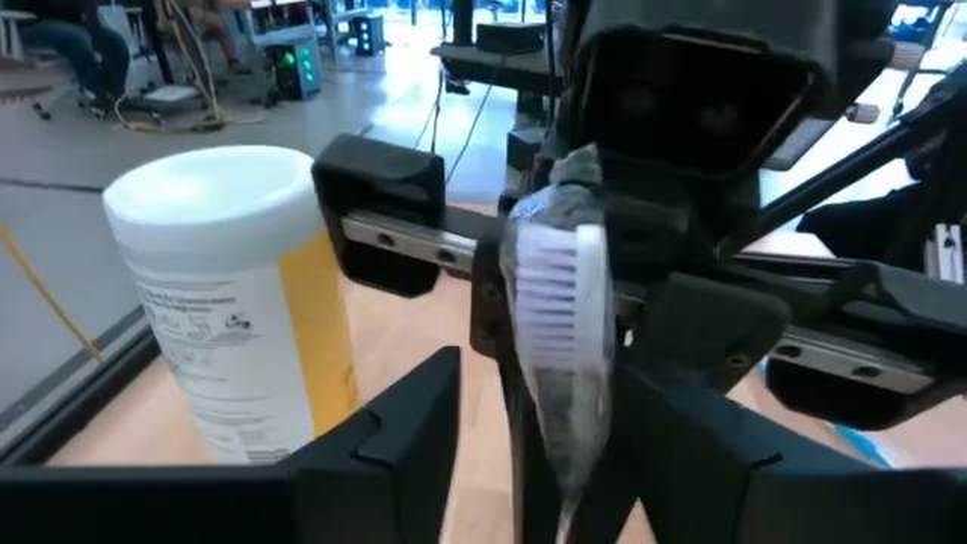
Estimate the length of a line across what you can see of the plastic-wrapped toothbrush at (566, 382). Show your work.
Actual size ≈ 5.8 cm
Edge pixels: (558, 228), (574, 508)
Apparent size = √((574 - 558)² + (508 - 228)²) = 280 px
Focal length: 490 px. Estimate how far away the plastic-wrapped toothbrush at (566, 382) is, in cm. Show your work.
Depth = focal length · actual size / apparent size = 490 · 5.8 / 280 = 10.2 cm
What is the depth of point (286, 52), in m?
4.060
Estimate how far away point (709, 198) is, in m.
0.130
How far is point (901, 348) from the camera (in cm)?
12.8
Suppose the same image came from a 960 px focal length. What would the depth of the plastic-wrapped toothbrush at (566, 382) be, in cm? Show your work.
Depth = focal length · actual size / apparent size = 960 · 5.8 / 280 = 19.9 cm
